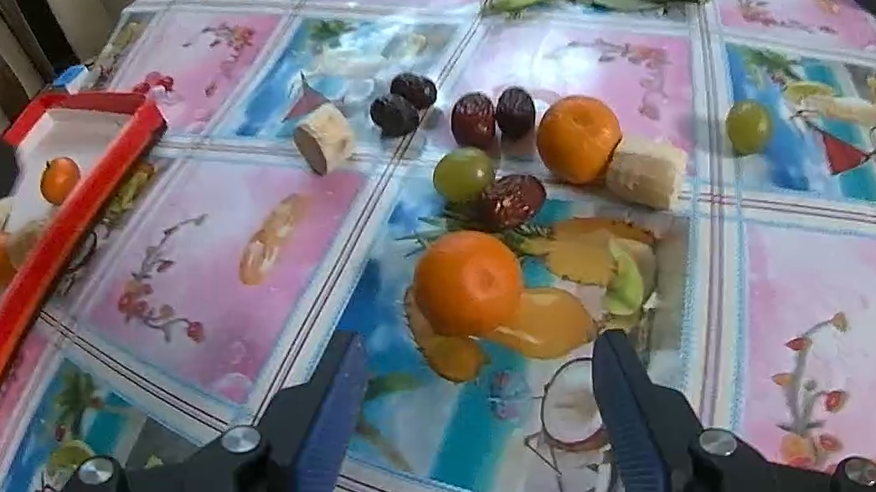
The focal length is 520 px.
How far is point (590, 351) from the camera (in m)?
0.17
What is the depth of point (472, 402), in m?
0.16
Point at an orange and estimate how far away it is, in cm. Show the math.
Location: (466, 280)
Opposite edges: (413, 284), (523, 284)
Apparent size = 523 - 413 = 110 px
Physical size: about 3.6 cm
Distance from the camera = focal length * physical size / apparent size = 520 * 3.6 / 110 = 17.0 cm
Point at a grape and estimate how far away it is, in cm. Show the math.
Location: (466, 171)
Opposite edges: (439, 192), (487, 154)
Apparent size = sqrt((487 - 439)^2 + (192 - 154)^2) = 61 px
Physical size: about 2.5 cm
Distance from the camera = focal length * physical size / apparent size = 520 * 2.5 / 61 = 21.3 cm
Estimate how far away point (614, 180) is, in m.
0.20
